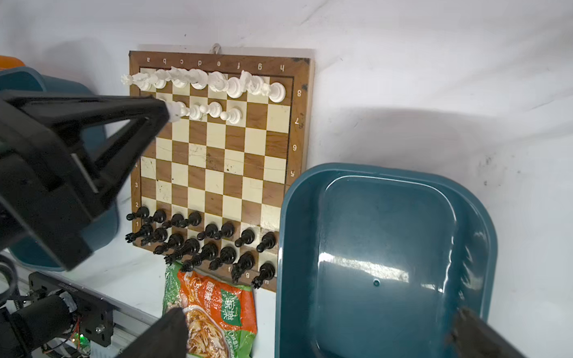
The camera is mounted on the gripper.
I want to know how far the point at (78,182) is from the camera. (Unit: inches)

It's 6.1 inches away.

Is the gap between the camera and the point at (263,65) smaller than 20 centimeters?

no

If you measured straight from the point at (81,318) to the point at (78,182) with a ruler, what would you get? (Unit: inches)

That's roughly 18.4 inches.

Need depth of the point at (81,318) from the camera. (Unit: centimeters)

Looks like 50.4 centimeters.

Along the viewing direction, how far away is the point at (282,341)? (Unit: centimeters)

The depth is 26.5 centimeters.

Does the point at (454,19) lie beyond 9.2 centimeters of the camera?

yes

